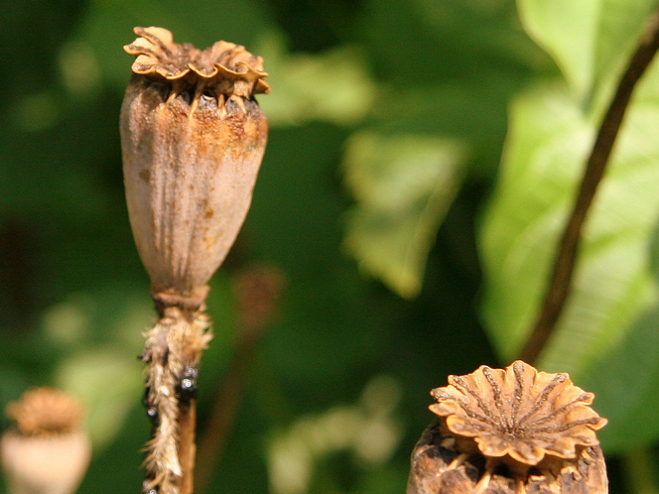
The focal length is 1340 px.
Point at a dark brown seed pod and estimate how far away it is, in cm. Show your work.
Pixel: (191, 156)
Opposite edges: (181, 303), (194, 50)
Span in pixels = √((194 - 181)² + (303 - 50)²) = 253 px
Real span ≈ 2.8 cm
Depth = focal length · real span / span in pixels = 1340 · 2.8 / 253 = 14.8 cm
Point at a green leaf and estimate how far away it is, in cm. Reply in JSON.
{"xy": [627, 187], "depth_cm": 23.4}
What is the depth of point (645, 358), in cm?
23.1
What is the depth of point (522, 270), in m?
0.235
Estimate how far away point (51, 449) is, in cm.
18.5
